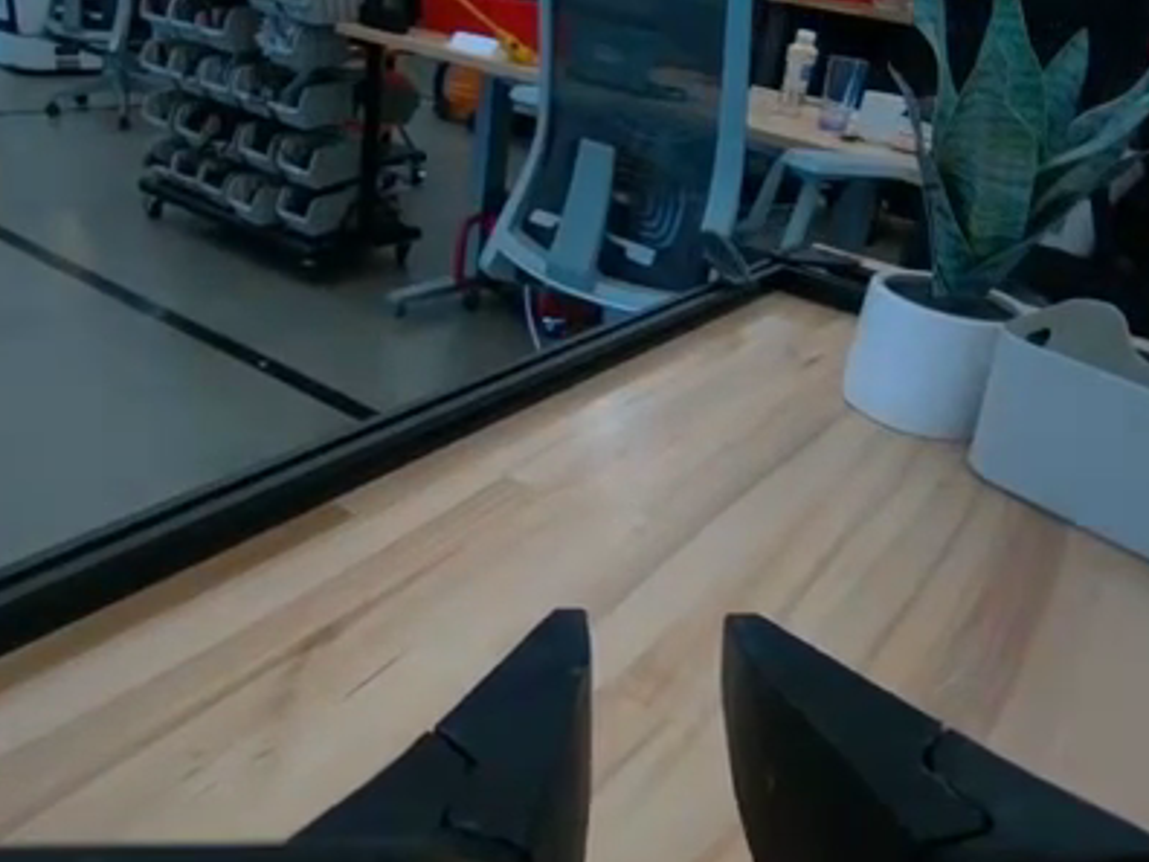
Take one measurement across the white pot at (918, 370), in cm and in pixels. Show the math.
Actual size ~ 7.4 cm
Edge pixels: (900, 431), (934, 311)
Apparent size = sqrt((934 - 900)**2 + (431 - 311)**2) = 125 px
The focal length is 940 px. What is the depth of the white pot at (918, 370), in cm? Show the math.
Depth = focal length * actual size / apparent size = 940 * 7.4 / 125 = 55.6 cm
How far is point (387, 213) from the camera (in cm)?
338.1
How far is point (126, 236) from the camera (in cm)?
332.8
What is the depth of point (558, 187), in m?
1.896
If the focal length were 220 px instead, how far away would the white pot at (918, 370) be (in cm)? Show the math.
Depth = focal length * actual size / apparent size = 220 * 7.4 / 125 = 13.0 cm
